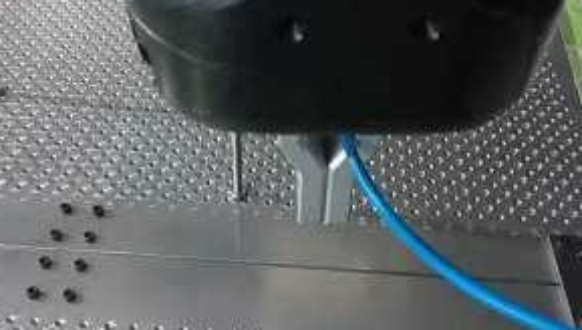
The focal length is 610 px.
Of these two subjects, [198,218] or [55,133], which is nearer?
[198,218]

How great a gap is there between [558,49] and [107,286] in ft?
1.989

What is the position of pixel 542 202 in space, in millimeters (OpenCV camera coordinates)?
(245, 36, 604)

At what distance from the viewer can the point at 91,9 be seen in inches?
31.00

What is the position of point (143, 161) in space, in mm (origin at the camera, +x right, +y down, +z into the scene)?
(-148, -3, 613)

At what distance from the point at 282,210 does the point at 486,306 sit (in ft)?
0.648

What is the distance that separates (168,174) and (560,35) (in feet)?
1.750

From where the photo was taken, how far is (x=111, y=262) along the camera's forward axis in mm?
531

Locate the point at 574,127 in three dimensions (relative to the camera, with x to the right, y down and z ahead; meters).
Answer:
(0.309, -0.041, 0.679)

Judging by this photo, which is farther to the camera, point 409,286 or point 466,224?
point 466,224

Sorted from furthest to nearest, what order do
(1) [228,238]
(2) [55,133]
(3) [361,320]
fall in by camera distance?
(2) [55,133] → (1) [228,238] → (3) [361,320]

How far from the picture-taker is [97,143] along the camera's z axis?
2.059ft

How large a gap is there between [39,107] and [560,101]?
58.1 cm

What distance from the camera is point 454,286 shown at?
0.532 meters

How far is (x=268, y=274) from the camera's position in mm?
531

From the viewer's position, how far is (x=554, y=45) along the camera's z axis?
0.782 m

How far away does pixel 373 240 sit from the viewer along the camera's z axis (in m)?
0.562

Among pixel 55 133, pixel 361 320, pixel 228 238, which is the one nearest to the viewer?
pixel 361 320

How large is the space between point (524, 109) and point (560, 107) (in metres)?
0.042

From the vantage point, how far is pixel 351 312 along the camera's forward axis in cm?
51.0

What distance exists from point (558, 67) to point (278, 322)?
484mm

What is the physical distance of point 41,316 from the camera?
1.614ft

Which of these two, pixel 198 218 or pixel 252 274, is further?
pixel 198 218
